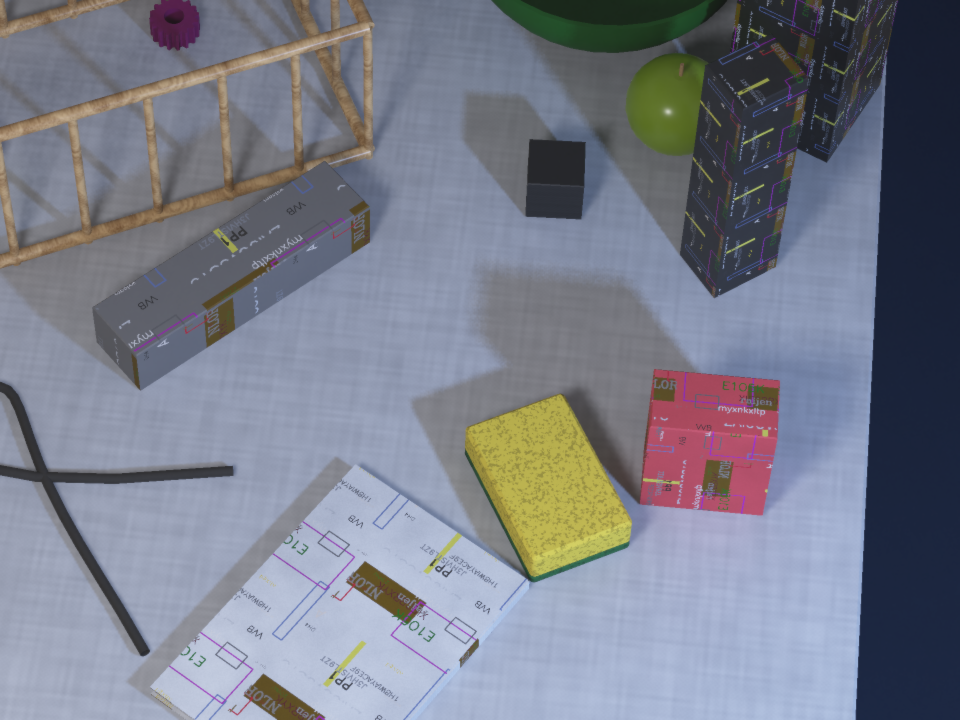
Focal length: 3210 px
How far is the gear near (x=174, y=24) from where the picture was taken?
Approximately 204 centimeters
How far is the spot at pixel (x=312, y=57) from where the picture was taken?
Approximately 205 centimeters
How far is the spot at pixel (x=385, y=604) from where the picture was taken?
Approximately 182 centimeters
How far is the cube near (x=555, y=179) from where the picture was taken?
Approximately 195 centimeters
